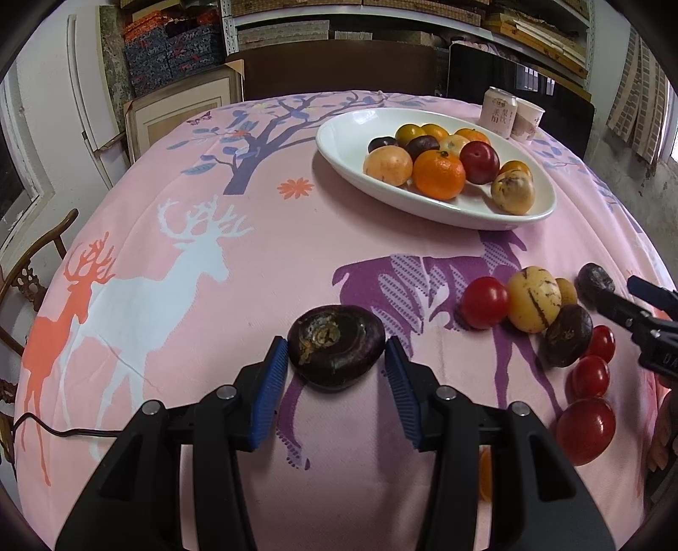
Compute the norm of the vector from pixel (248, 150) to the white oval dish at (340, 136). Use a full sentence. The white oval dish at (340, 136) lies at a distance from pixel (248, 150) of about 12.2 centimetres.
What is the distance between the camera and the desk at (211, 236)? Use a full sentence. The desk at (211, 236) appears at a camera distance of 19.0 centimetres.
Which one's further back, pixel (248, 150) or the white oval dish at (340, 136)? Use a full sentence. Measured from the camera, the farther of pixel (248, 150) and the white oval dish at (340, 136) is pixel (248, 150).
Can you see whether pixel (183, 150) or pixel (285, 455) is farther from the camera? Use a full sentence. Depth comparison of pixel (183, 150) and pixel (285, 455): the farther is pixel (183, 150).
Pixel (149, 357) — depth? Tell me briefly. Pixel (149, 357) has a depth from the camera of 12.4 centimetres.
